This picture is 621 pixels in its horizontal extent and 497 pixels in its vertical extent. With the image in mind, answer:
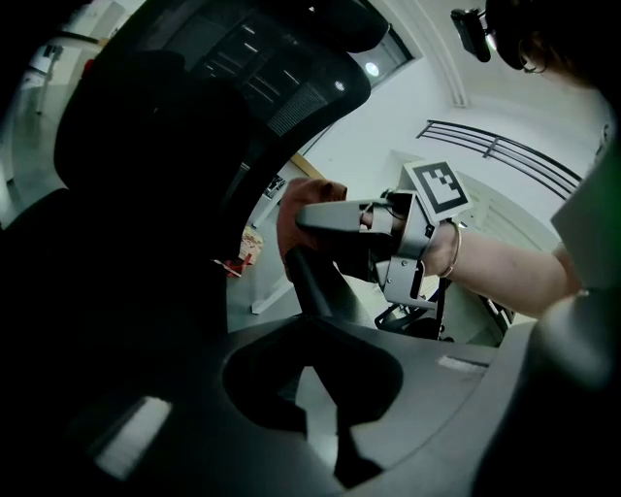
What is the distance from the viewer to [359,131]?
7.351ft

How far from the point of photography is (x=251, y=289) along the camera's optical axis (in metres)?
0.88

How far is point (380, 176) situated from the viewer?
9.478 ft

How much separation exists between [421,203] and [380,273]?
3.17 inches

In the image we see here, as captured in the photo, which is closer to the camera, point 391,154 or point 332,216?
point 332,216

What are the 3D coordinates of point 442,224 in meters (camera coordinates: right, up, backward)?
(0.137, 0.023, -0.121)

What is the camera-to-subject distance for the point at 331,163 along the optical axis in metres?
2.54

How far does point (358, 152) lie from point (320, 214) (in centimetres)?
307.5

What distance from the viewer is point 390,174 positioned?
2.89m

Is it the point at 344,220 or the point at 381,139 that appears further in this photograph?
the point at 381,139

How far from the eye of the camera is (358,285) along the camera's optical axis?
312.3cm

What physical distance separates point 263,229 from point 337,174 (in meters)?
1.98

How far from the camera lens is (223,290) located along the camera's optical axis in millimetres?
291

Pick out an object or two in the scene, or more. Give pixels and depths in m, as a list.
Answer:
- dark armrest bar [315,292]: 0.139 m

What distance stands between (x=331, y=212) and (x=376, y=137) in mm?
3285

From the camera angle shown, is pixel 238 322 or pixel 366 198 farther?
pixel 366 198

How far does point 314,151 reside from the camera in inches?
93.34

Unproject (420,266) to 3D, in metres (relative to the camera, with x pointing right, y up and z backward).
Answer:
(0.120, -0.021, -0.138)
